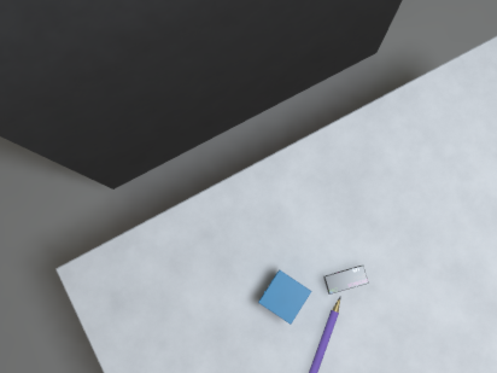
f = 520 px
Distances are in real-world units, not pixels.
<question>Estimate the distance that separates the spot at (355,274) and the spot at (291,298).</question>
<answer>about 10.0 cm</answer>
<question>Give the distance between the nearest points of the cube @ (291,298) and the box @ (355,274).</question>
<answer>about 2.4 cm</answer>
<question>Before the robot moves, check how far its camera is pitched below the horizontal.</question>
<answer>about 81°</answer>
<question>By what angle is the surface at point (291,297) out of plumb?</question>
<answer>about 90°</answer>
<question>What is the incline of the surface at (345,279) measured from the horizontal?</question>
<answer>about 1°</answer>
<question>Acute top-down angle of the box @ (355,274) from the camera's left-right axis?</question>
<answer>about 15°</answer>
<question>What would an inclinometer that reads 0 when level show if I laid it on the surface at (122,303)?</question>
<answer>about 0°</answer>
